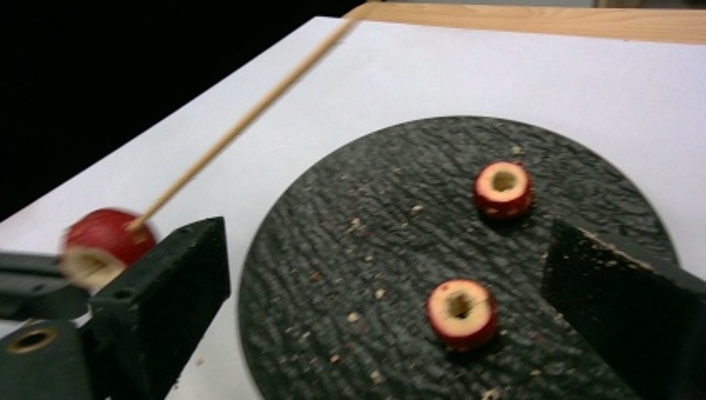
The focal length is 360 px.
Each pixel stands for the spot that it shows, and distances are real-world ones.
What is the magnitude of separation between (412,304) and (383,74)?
10.06 inches

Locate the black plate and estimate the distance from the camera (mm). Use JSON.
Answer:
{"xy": [583, 167], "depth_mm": 187}

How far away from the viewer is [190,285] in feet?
0.240

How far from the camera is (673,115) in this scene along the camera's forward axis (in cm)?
21.8

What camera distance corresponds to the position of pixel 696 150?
0.198 m

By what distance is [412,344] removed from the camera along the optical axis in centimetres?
16.6

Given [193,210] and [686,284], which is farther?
[193,210]

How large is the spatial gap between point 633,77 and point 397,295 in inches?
9.01

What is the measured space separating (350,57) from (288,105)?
0.318 feet

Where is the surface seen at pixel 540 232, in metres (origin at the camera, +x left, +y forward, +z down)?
(-0.094, 0.180, 0.016)

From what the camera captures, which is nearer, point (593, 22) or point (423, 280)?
point (423, 280)

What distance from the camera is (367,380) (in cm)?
15.9

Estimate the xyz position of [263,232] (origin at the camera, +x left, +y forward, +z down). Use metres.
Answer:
(0.055, 0.229, 0.020)

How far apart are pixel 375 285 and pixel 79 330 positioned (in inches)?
5.94

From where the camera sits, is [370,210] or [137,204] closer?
[370,210]

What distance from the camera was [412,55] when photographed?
37.0 cm

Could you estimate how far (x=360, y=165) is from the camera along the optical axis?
0.250 metres

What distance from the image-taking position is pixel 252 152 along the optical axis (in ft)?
1.123
